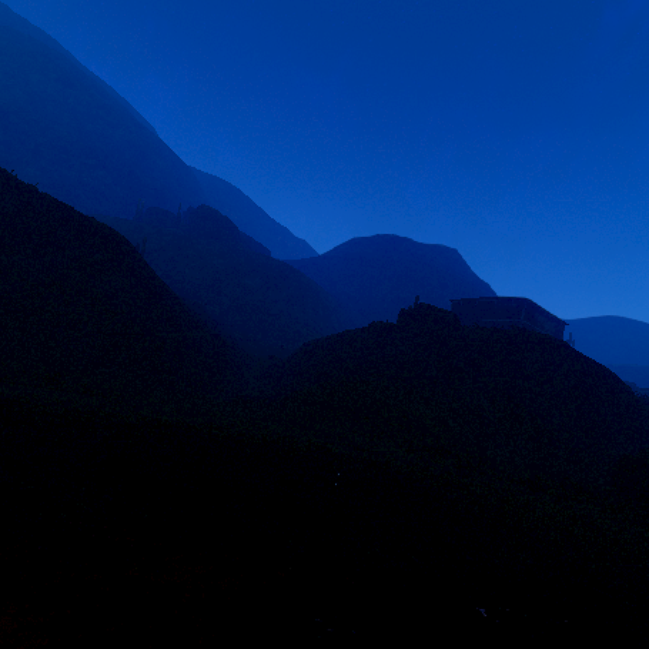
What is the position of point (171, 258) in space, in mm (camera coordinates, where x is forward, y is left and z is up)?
(59813, 19894, 8372)

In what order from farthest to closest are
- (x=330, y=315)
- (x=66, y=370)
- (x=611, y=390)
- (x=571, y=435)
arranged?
(x=330, y=315), (x=611, y=390), (x=571, y=435), (x=66, y=370)

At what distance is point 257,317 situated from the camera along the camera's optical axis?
2260 inches

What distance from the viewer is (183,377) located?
2577cm

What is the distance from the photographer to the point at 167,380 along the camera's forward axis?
2451 centimetres

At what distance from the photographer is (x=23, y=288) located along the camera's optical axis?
22.4m

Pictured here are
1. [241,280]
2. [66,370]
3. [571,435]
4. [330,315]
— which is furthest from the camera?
[330,315]

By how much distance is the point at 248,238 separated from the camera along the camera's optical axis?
78.9m

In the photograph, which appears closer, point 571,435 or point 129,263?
point 571,435

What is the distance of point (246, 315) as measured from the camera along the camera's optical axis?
56529mm

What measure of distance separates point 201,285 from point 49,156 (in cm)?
4609

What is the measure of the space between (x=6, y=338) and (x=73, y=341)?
2.76 m

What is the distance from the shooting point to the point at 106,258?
26.6 metres

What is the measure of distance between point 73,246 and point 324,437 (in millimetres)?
18421

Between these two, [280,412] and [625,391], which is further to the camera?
[625,391]

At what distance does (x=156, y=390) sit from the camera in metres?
23.0

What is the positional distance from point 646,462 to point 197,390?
21264 millimetres

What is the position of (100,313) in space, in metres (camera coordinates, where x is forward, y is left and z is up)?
(24.14, 11.96, 0.57)

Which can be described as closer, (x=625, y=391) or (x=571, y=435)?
(x=571, y=435)

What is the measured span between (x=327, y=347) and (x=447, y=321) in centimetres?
934

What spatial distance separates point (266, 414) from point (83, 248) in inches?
581

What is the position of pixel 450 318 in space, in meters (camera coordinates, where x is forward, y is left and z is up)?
(34.94, -9.41, 0.34)

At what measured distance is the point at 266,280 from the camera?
208 ft
